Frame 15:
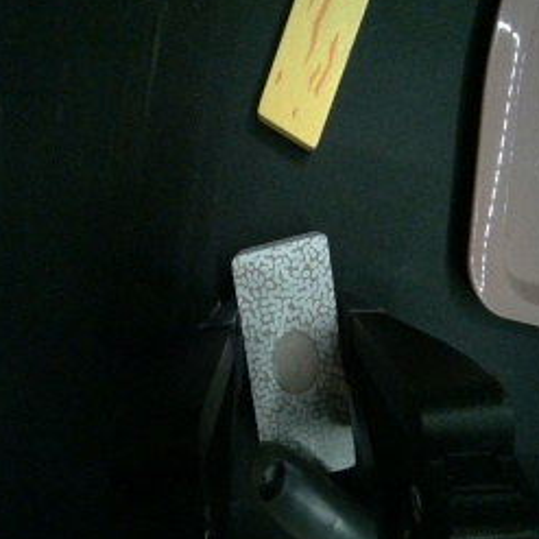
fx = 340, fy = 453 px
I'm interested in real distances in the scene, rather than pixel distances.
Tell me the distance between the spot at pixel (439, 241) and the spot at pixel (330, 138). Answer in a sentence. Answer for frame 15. It's about 5.5 cm.
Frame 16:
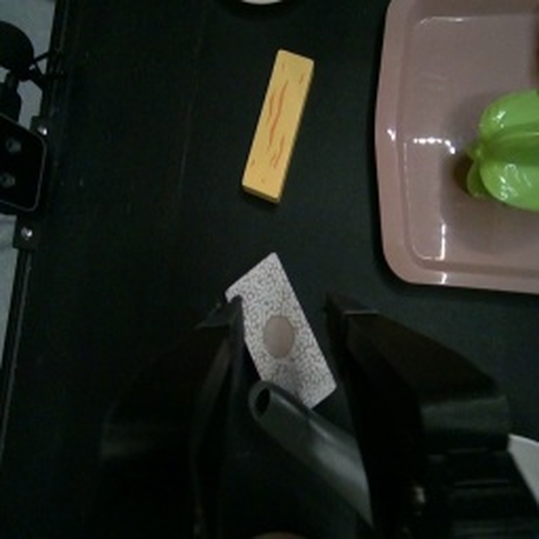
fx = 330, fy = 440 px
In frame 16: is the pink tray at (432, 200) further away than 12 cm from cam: yes
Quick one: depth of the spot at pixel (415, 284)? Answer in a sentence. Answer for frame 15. I'd say 14.1 cm.
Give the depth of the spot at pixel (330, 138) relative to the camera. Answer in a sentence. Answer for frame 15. The spot at pixel (330, 138) sits about 13.7 cm away.
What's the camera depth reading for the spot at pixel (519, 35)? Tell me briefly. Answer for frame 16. Somewhere near 23.1 cm.
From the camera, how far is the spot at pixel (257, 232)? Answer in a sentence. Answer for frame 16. Its depth is about 24.7 cm.
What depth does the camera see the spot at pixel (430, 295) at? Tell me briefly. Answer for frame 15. Around 14.2 cm.
